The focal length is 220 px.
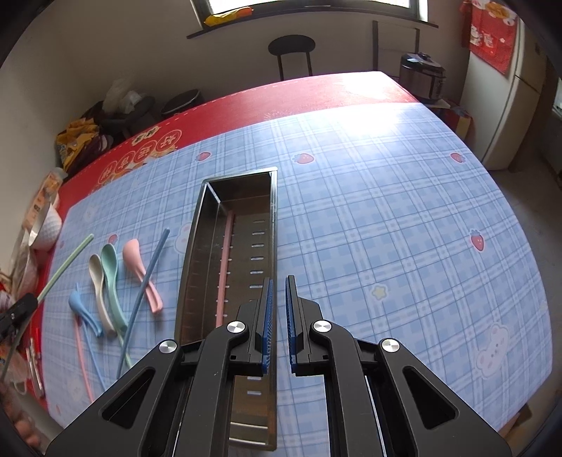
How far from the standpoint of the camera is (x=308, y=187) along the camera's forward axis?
0.900ft

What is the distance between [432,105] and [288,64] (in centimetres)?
84.2

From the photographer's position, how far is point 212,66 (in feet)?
2.92

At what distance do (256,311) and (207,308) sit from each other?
15.2cm

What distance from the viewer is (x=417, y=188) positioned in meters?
0.24

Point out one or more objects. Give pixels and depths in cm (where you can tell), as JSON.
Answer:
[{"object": "cream spoon", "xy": [96, 282], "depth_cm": 25.3}, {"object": "blue chopstick", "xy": [143, 283], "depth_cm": 23.5}, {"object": "metal tray", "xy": [197, 246], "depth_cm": 22.2}, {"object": "blue spoon", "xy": [78, 305]}]

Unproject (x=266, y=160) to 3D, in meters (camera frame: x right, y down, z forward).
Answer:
(-0.016, -0.110, 0.316)

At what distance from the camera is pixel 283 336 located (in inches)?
7.50

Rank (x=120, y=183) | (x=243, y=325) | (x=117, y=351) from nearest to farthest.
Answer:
(x=243, y=325)
(x=117, y=351)
(x=120, y=183)

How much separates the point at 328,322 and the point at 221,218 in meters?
0.22

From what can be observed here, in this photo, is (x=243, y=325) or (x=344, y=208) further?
(x=344, y=208)

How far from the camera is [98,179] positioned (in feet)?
1.44

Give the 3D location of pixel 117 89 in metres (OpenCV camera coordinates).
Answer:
(-0.807, -0.725, 0.683)

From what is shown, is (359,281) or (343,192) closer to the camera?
(359,281)

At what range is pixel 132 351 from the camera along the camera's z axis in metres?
0.20

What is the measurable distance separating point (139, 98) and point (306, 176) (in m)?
1.07

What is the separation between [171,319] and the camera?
0.713ft

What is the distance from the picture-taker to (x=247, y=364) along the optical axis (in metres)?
0.06
